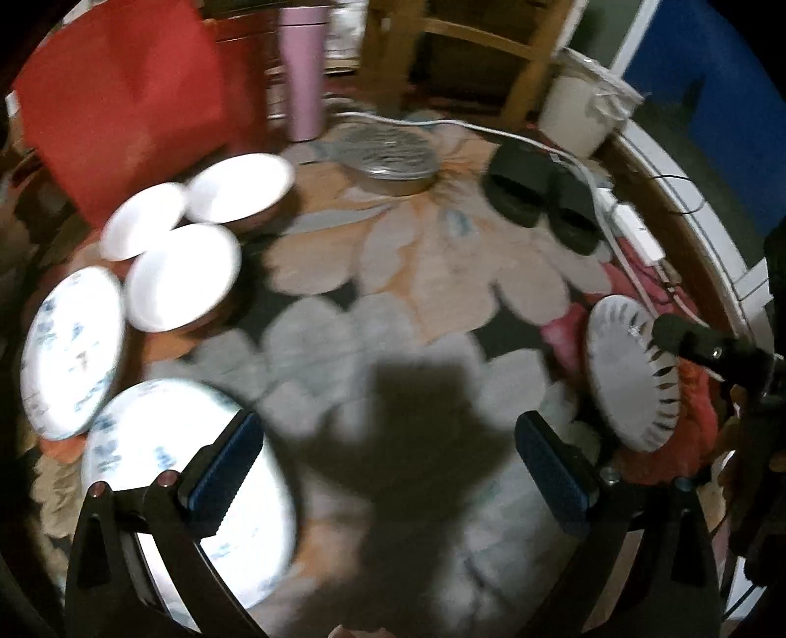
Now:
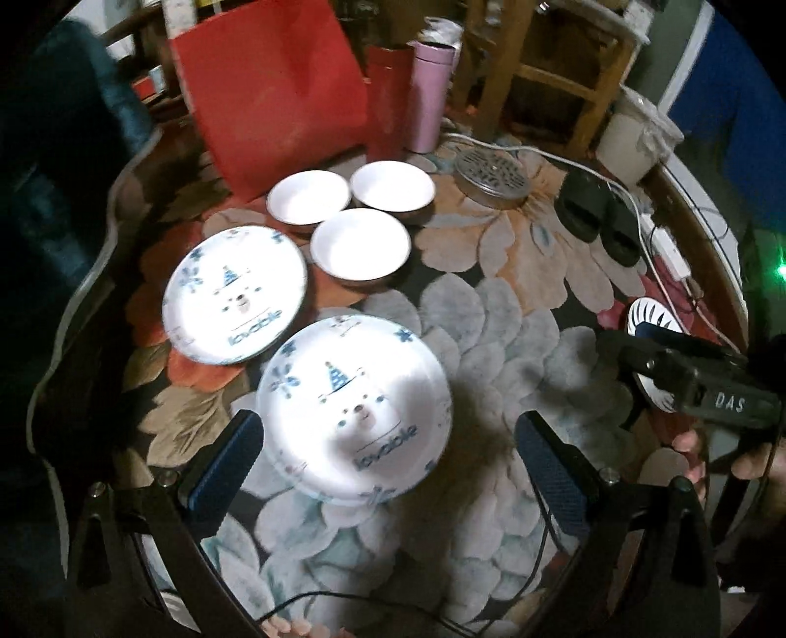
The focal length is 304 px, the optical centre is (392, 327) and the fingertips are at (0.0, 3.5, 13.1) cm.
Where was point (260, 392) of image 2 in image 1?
[88, 474]
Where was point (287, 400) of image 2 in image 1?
[119, 481]
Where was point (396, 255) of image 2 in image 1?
[219, 284]
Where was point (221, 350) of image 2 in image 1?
[66, 420]
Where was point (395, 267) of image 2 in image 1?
[215, 302]
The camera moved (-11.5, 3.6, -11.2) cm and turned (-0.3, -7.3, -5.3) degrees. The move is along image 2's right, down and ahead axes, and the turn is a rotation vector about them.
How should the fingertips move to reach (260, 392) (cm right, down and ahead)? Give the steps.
In image 1: (88, 474)
Lens distortion: too large to triangulate
Depth by eye ≈ 26.8 cm
Right of the camera ≈ -12.7 cm
Down from the camera ≈ 6.2 cm
From the fingertips = (right, down, depth) - fingertips = (-12.7, 6.2, 26.8) - (0.0, 3.5, 13.1) = (-12.7, 2.7, 13.7) cm
Between the fingers? no
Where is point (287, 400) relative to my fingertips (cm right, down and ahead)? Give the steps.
In image 1: (119, 481)
Lens distortion: too large to triangulate
Depth by eye ≈ 29.4 cm
Right of the camera ≈ -10.9 cm
Down from the camera ≈ 7.5 cm
From the fingertips = (right, down, depth) - fingertips = (-10.9, 7.5, 29.4) - (0.0, 3.5, 13.1) = (-10.9, 4.0, 16.3) cm
Between the fingers? no
